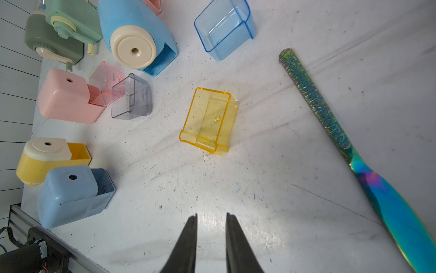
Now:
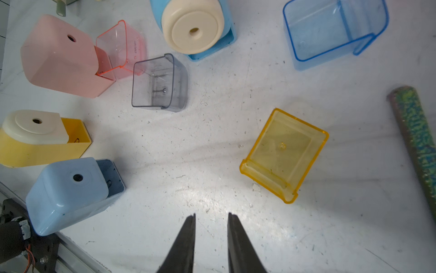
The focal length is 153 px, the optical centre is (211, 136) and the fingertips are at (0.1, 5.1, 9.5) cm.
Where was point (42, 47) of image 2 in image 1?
[49, 89]
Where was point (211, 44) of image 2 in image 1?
[153, 58]
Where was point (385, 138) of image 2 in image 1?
[285, 90]
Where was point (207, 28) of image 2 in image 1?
[143, 47]
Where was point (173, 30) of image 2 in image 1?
[119, 52]
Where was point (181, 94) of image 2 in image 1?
[147, 102]
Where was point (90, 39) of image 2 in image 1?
[84, 79]
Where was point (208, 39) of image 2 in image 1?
[148, 55]
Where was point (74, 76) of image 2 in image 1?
[73, 106]
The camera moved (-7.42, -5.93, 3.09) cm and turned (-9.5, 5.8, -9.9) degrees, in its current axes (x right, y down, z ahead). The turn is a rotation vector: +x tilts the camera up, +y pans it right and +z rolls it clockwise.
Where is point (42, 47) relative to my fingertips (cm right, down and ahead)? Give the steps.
In image 1: (49, 89)
Lens distortion: small
Corrected for the turn = (49, 89) rotated by (9.5, -5.8, 9.9) degrees = (10, 15)
Disparity in x = 10 − 42 = -32 px
Pixels from centre = 10 − 211 = -201 px
Depth = (focal length × move right − pixels from centre × move ahead) / disparity = (153 × (-7.42) − (-201) × 3.09) / (-32) = (-1135.26 − (-621.09)) / (-32) = -514.17 / (-32) = 16.1 cm
Right of the camera ≈ -17.9 cm
Down from the camera ≈ -8.7 cm
Offset = (right, down, depth) − fingertips = (-17.9, -8.7, 16.1) − (0.1, 5.1, 9.5) = (-18.0, -13.8, 6.6) cm
If I closed now, would that point be between the fingertips? no
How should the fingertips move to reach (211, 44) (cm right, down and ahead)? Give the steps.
In image 1: (153, 58)
Lens distortion: small
Corrected for the turn = (153, 58) rotated by (9.5, -5.8, 9.9) degrees = (146, 6)
Disparity in x = 146 − 211 = -65 px
Pixels from centre = 146 − 211 = -65 px
Depth = (focal length × move right − pixels from centre × move ahead) / disparity = (153 × (-7.42) − (-65) × 3.09) / (-65) = (-1135.26 − (-200.85)) / (-65) = -934.41 / (-65) = 14.4 cm
Right of the camera ≈ 0.0 cm
Down from the camera ≈ -8.0 cm
Offset = (right, down, depth) − fingertips = (0.0, -8.0, 14.4) − (0.1, 5.1, 9.5) = (-0.1, -13.1, 4.9) cm
If I closed now, would that point be between the fingertips? no
